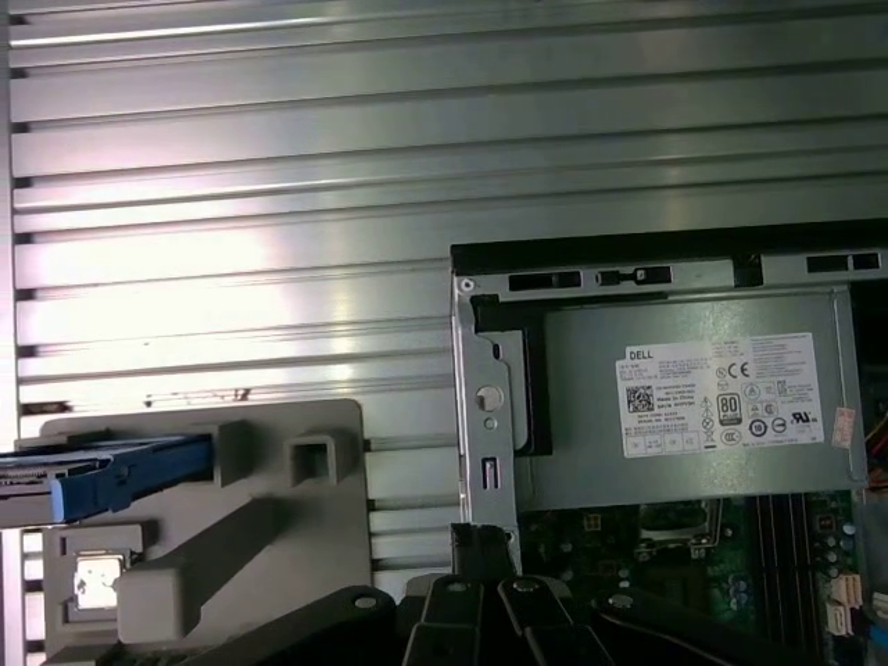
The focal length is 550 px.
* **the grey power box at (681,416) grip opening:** 76 millimeters.
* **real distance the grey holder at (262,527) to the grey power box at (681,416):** 260 millimeters.
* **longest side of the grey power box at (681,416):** 119 millimeters.
